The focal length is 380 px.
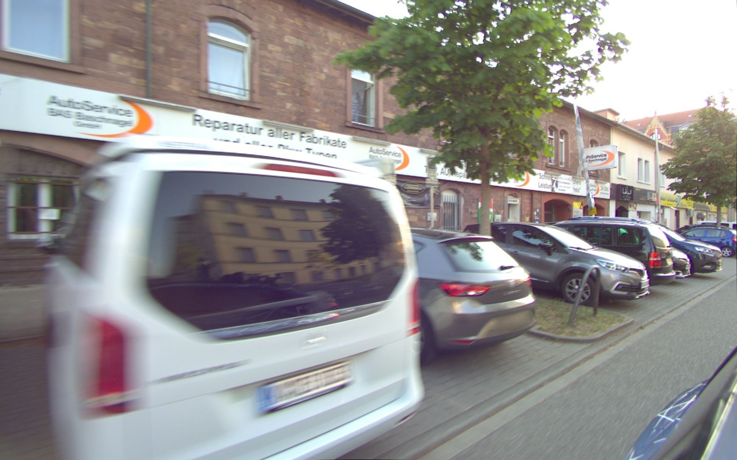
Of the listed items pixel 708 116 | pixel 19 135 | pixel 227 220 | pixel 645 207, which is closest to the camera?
pixel 227 220

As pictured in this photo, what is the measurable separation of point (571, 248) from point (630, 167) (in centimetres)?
2337

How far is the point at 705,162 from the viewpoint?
22602mm

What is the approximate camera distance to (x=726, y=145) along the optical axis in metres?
22.0

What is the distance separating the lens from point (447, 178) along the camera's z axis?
49.3 ft

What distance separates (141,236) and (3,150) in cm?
877

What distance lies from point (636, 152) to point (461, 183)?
63.4 feet

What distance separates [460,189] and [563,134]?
10.1 meters

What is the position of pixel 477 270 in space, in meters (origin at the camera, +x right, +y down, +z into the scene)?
(1.41, 0.53, 4.71)

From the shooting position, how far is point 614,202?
24.7m

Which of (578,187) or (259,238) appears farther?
(578,187)

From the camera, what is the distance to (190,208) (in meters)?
1.58

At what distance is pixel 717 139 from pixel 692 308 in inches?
889

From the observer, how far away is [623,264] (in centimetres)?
713

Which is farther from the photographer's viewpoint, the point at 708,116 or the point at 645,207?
the point at 645,207

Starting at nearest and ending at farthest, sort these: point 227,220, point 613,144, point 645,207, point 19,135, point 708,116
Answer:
point 227,220 < point 19,135 < point 613,144 < point 708,116 < point 645,207

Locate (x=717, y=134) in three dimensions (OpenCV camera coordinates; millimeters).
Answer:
(21445, -5311, 23089)

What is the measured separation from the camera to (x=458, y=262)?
4.46 m

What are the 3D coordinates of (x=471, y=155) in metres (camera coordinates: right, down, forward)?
(2.00, -1.25, 7.07)

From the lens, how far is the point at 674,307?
729 centimetres

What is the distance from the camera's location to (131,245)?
1.45m

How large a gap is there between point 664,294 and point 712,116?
75.3 ft

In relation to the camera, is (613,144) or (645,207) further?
(645,207)
